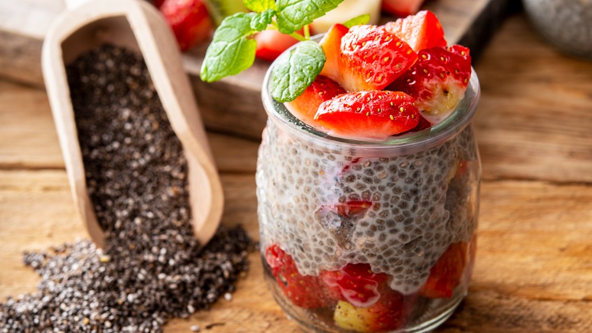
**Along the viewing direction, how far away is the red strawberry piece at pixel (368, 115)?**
around 30.2 cm

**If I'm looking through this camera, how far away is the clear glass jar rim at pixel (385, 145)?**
around 30.6 cm

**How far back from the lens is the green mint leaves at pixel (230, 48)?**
around 33.3 cm

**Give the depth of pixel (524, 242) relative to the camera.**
around 40.4 cm

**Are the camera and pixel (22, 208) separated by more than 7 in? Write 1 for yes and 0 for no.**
1

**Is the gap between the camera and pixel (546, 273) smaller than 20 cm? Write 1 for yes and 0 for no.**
0

